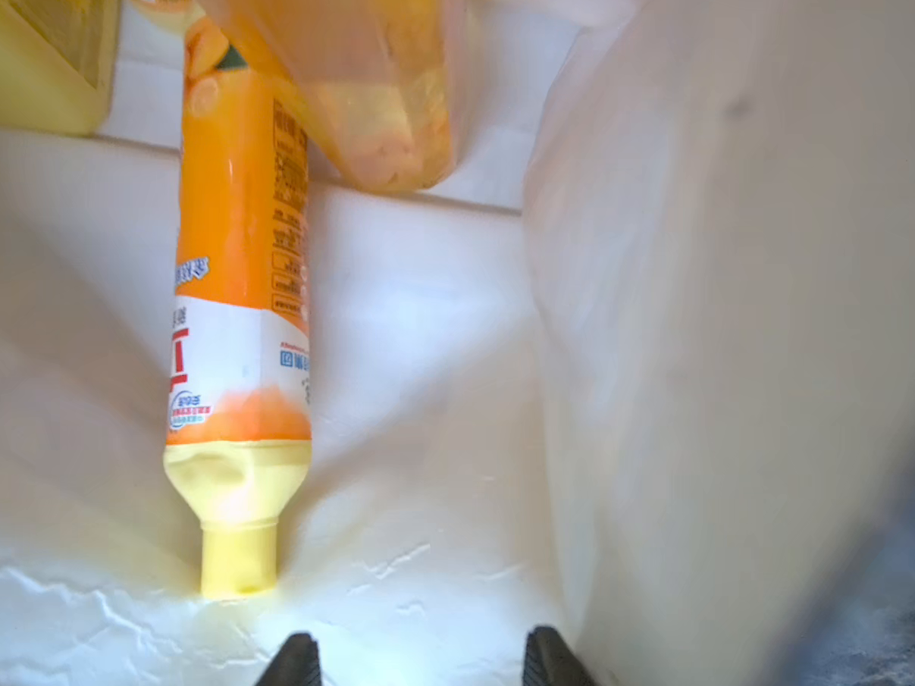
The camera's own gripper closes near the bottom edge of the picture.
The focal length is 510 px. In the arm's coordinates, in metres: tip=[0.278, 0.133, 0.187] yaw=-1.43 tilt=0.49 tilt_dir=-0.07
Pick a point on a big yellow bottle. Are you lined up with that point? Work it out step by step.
Big yellow bottle: pixel (239, 426)
Going straight down, the gripper lands at: (387, 477)
Error right in the picture ~ -0.057 m
Error up in the picture ~ 0.031 m
Picture right, in the arm's axes = (cos(yaw), sin(yaw)) = (cos(-1.43), sin(-1.43)) = (0.140, -0.990)
Picture up, in the arm's axes = (-sin(yaw), cos(yaw)) = (0.990, 0.140)
Move = error right * picture right + error up * picture up = -0.057 * (0.140, -0.990) + 0.031 * (0.990, 0.140) = (0.023, 0.061) m
Goal = tip + move = (0.278, 0.133) + (0.023, 0.061) = (0.301, 0.194) m
Distance to move = sqrt(0.023**2 + 0.061**2) = 0.065 m
Lined up (within 0.02 m)? 0.065 >= 0.02, so no
